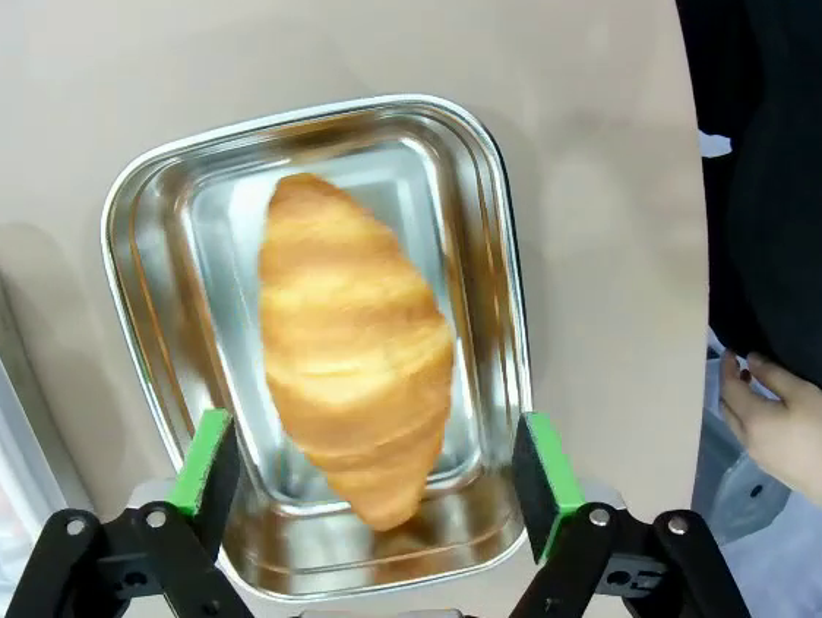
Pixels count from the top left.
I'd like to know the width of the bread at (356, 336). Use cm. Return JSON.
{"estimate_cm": 6.6}
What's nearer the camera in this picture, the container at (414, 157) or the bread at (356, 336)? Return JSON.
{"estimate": "bread"}
